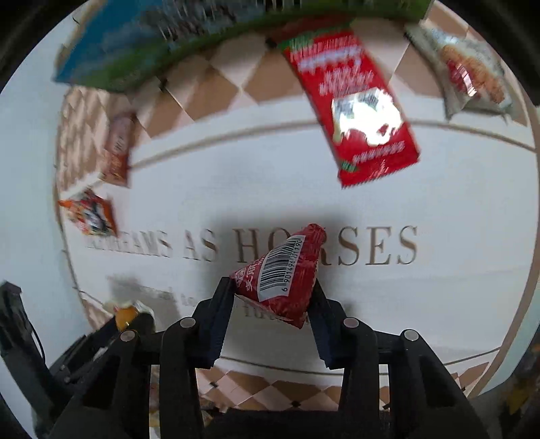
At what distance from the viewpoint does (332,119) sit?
0.388 feet

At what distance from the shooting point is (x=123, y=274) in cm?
22.9

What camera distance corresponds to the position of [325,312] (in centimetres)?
8.1

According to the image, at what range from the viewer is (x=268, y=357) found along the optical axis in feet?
0.569

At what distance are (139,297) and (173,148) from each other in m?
0.193

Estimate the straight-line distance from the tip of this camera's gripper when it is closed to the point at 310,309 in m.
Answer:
0.039

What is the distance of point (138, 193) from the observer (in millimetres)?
185

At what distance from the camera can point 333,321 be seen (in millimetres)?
76

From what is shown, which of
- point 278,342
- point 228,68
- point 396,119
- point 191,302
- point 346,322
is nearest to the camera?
point 346,322

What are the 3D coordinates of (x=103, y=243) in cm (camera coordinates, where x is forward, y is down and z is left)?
(23.4, 2.2, 24.1)

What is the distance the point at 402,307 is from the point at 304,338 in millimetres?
84

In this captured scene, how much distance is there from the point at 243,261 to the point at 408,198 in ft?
0.419

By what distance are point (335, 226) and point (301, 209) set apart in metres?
0.025

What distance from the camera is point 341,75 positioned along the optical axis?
10.8 centimetres

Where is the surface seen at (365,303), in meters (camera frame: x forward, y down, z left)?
(0.134, 0.054, -0.070)

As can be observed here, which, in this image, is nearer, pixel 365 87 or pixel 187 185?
pixel 365 87

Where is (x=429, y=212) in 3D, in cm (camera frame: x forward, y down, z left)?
(10.8, -1.1, -10.7)

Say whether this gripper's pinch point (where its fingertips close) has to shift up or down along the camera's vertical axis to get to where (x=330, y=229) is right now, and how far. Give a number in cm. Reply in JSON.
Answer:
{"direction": "up", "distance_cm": 3.6}

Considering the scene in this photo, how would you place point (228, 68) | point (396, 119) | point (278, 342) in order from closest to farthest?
1. point (396, 119)
2. point (228, 68)
3. point (278, 342)

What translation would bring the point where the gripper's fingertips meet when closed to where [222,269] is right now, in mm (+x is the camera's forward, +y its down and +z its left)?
(39, -3, 39)

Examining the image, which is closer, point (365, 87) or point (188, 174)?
point (365, 87)

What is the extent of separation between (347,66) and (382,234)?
0.120 meters

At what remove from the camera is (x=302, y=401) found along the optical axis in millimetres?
176

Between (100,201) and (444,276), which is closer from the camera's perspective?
(444,276)

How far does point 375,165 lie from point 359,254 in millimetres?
59

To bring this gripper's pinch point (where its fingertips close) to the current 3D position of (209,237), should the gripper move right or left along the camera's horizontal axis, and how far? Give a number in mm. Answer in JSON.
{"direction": "left", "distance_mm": 49}

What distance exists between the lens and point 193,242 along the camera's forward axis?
171 millimetres
